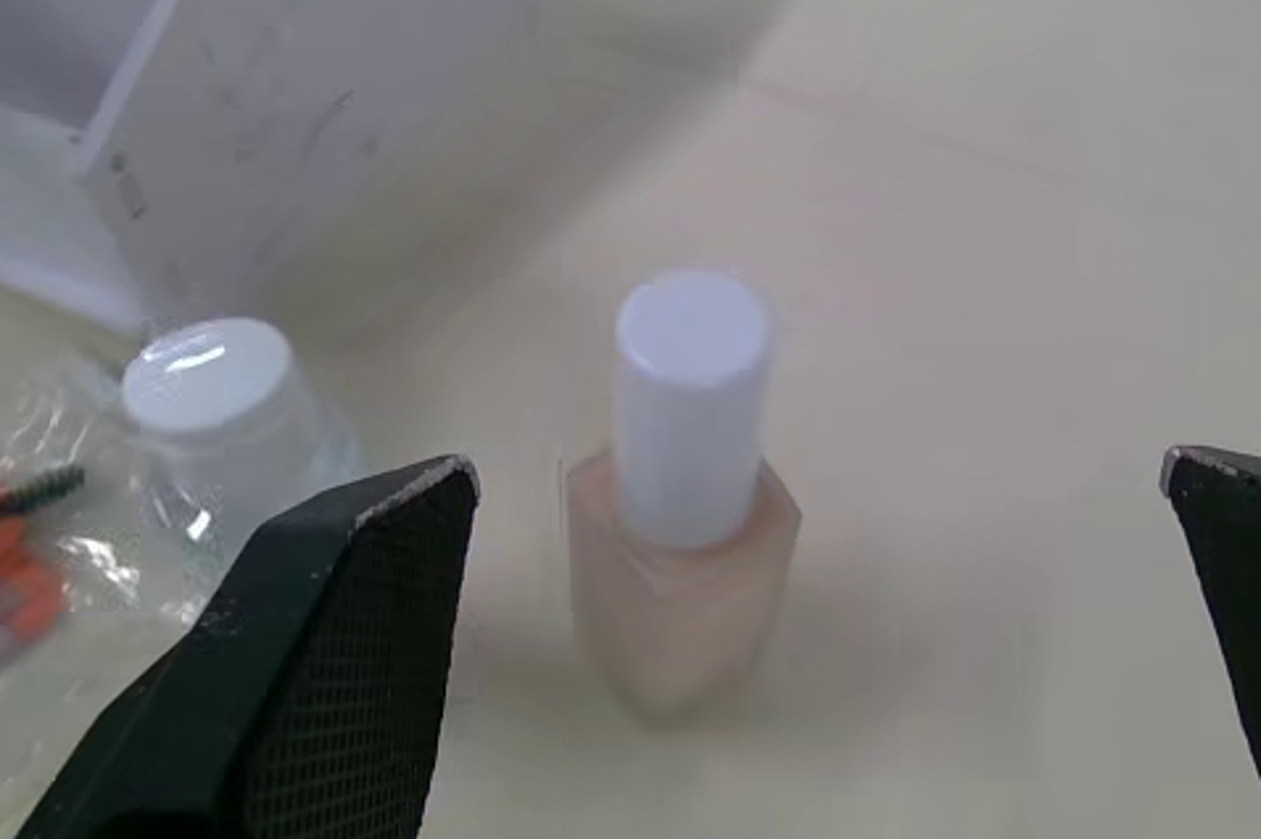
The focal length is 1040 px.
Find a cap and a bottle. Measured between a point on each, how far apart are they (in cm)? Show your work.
Cap: at (692, 328), depth ≈ 14.9 cm
Bottle: at (681, 518), depth ≈ 16.6 cm
Gap across the image ≈ 2.9 cm
Depth gap = 16.6 - 14.9 = 1.7 cm
Distance = √(gap across the image² + depth gap²) = √(2.9² + 1.7²) = 3.4 cm
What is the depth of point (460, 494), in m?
0.099
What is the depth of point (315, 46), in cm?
27.0
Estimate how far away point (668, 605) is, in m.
0.178
